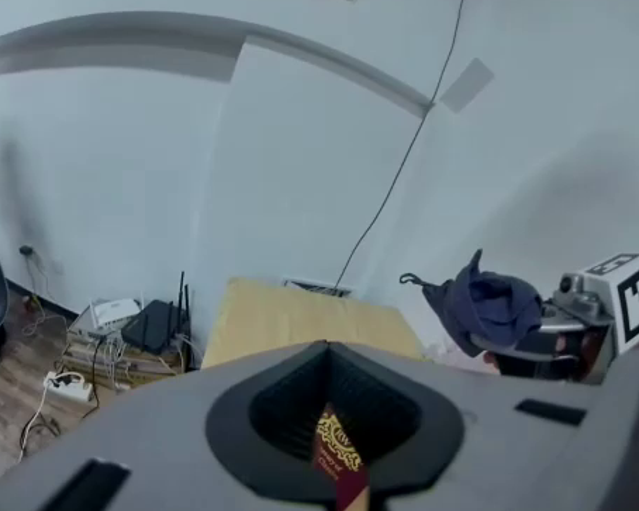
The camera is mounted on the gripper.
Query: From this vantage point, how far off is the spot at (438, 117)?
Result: around 60.5 cm
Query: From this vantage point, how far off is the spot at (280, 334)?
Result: around 48.4 cm
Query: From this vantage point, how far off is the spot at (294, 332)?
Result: around 50.2 cm
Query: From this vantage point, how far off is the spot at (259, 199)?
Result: around 67.0 cm
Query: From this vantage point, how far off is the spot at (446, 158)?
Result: around 63.5 cm
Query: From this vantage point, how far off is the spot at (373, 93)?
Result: around 57.6 cm
